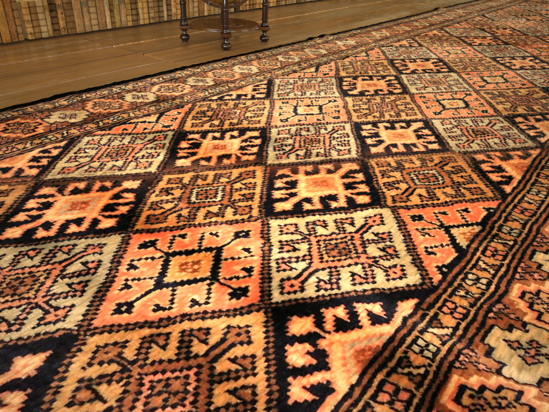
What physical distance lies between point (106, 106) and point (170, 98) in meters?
0.56

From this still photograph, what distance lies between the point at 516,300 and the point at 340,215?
968 millimetres

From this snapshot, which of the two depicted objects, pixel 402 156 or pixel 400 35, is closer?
pixel 402 156

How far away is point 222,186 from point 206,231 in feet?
1.63

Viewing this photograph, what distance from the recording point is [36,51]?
5.77 m

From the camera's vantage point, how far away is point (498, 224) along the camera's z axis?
8.56 feet

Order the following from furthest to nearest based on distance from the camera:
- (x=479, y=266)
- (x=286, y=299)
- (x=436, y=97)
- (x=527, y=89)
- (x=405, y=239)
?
(x=527, y=89) → (x=436, y=97) → (x=405, y=239) → (x=479, y=266) → (x=286, y=299)

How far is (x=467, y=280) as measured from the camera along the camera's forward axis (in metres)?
2.17

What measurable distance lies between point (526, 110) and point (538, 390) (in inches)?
136

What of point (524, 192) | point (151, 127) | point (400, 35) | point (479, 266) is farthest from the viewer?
point (400, 35)

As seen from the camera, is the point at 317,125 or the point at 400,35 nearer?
the point at 317,125

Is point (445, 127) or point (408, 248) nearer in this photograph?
point (408, 248)

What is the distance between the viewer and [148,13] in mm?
7491

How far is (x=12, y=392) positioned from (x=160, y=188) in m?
1.48

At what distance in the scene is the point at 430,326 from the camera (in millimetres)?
1909

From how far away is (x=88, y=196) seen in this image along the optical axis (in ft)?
8.93

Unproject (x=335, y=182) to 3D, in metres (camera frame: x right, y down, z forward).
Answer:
(0.39, -0.21, 2.98)

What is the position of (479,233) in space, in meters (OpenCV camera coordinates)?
(1.09, 0.09, 2.53)

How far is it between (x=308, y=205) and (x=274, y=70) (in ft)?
9.94

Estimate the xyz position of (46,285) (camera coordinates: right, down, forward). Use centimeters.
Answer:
(-98, 30, 205)

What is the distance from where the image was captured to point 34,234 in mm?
2372

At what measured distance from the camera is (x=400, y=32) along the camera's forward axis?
7.59m

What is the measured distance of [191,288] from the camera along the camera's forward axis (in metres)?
2.06
